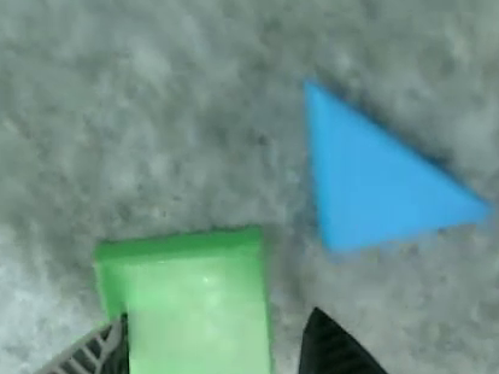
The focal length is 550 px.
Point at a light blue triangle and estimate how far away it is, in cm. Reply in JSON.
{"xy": [374, 182], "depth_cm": 10.5}
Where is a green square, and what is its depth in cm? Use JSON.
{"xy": [189, 310], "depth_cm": 11.3}
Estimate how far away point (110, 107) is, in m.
0.101
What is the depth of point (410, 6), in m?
0.098
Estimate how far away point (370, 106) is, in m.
0.106
